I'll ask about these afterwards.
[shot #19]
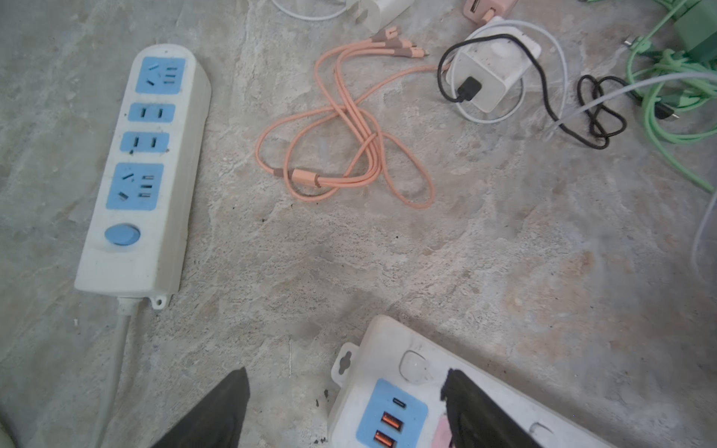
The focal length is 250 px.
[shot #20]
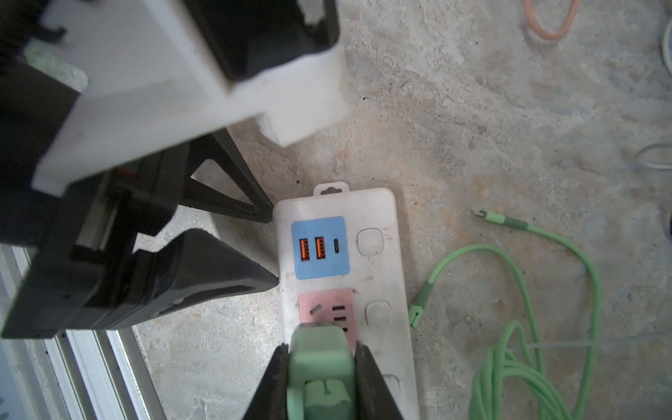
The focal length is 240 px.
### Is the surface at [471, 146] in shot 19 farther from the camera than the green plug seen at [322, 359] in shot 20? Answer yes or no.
yes

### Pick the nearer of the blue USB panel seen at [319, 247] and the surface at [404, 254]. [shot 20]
blue USB panel seen at [319, 247]

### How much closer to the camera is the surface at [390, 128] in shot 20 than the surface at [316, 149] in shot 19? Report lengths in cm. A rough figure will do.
5

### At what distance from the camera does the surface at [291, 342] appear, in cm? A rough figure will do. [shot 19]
18

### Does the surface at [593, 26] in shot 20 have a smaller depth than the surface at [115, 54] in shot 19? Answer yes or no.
yes

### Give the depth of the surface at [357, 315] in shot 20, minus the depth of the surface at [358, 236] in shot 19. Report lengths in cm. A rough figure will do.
-6

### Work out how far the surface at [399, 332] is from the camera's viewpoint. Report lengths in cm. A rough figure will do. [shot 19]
16

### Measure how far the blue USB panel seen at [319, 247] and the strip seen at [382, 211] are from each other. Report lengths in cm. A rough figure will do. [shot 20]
4

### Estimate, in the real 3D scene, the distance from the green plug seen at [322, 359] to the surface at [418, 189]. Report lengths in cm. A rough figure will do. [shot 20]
13

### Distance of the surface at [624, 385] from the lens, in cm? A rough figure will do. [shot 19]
19

